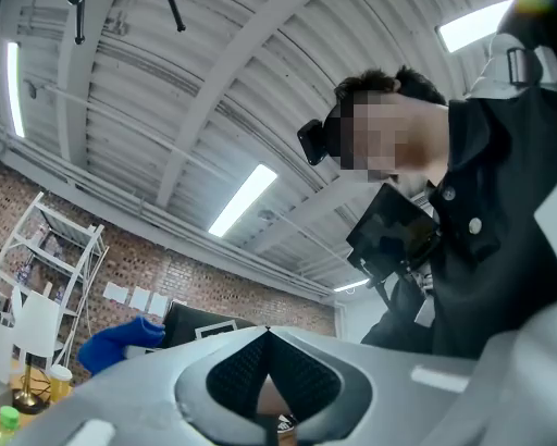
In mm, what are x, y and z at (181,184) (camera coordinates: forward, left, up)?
(2064, 1348, 573)

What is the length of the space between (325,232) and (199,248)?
7.020 ft

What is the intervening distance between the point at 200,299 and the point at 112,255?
143.9 cm

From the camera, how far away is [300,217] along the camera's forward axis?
2.257 meters

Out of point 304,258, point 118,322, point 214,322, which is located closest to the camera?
point 214,322

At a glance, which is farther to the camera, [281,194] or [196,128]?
[281,194]

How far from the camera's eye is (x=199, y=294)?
2.182 m

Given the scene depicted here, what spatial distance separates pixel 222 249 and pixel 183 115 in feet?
6.261

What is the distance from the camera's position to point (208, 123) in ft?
5.000

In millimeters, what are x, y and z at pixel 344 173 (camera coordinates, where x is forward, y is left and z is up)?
(1964, -810, 617)

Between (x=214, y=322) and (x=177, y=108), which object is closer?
(x=214, y=322)

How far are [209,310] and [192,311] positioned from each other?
7.367ft

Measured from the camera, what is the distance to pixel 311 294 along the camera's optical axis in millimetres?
3994

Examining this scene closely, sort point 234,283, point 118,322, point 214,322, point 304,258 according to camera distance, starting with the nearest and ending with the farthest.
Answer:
point 214,322
point 118,322
point 234,283
point 304,258

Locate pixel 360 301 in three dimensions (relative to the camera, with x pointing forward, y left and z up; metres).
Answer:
(3.589, -2.068, -1.892)

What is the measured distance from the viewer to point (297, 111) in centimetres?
146.6

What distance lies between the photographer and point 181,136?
135.3cm

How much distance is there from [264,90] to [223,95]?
0.385 metres

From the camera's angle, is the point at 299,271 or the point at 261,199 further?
the point at 299,271

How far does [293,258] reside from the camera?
3378mm

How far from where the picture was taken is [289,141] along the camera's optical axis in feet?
5.582

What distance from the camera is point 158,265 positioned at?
1957 mm

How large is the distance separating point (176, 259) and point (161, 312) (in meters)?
0.836
